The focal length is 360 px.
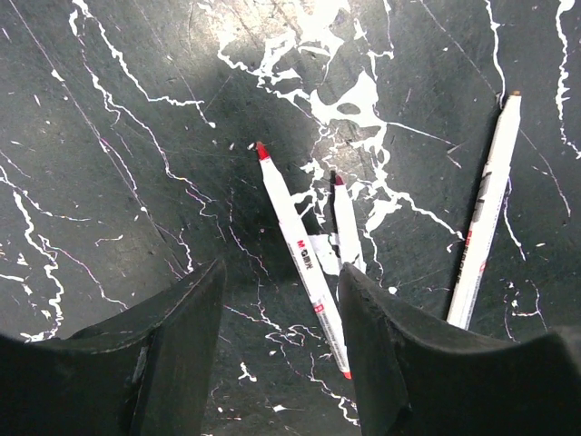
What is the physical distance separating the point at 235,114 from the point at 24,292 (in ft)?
0.42

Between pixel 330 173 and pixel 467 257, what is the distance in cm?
8.0

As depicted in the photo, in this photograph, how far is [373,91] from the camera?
144 mm

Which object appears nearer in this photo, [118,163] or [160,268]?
[118,163]

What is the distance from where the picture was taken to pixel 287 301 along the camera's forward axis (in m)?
0.18

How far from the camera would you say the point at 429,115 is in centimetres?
15.0

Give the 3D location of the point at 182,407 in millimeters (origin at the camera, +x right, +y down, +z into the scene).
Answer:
(-26, 47, 89)

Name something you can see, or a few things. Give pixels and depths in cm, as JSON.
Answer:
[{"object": "red-tipped pen", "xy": [294, 241], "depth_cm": 16.6}, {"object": "worktop", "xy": [109, 137], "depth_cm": 14.1}]

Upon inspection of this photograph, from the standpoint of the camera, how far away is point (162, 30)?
128mm

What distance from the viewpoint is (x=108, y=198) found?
151 millimetres

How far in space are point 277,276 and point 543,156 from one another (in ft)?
0.44

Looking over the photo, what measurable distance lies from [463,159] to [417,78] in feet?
0.14

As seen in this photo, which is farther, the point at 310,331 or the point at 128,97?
the point at 310,331

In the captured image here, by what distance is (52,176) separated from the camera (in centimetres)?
14.5

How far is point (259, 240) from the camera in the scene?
0.541 ft

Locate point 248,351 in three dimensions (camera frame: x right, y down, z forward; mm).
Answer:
(-19, 70, 190)

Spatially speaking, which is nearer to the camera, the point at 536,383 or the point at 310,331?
the point at 536,383

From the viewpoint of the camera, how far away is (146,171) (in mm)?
148
